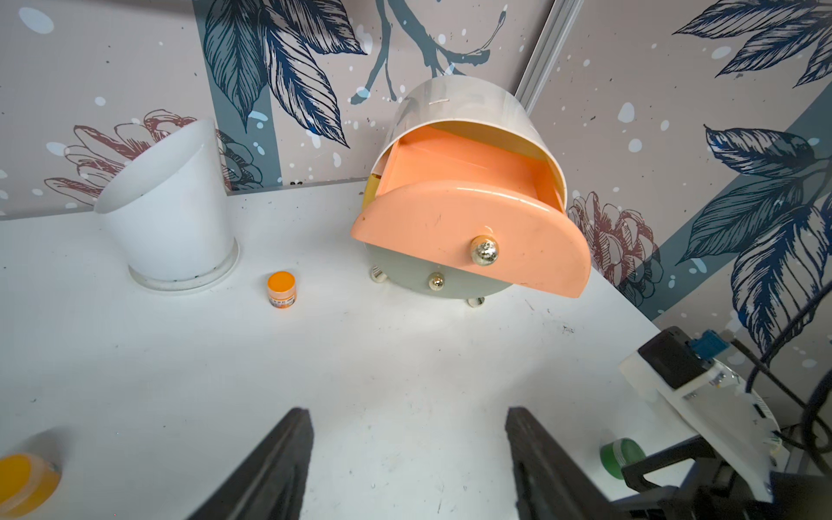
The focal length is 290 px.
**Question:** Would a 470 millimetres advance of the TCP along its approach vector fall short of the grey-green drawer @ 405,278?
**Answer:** no

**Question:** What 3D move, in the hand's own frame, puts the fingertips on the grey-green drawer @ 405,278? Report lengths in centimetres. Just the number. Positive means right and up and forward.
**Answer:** [-0.7, -13.0, 29.3]

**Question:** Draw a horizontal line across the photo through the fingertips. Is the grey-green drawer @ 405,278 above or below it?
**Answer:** above

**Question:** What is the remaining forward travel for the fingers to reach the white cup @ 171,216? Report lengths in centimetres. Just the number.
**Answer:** 20.7

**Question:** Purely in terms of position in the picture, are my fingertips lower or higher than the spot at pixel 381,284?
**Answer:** lower

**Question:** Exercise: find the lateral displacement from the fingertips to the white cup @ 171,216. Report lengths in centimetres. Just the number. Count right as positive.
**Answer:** -23.3

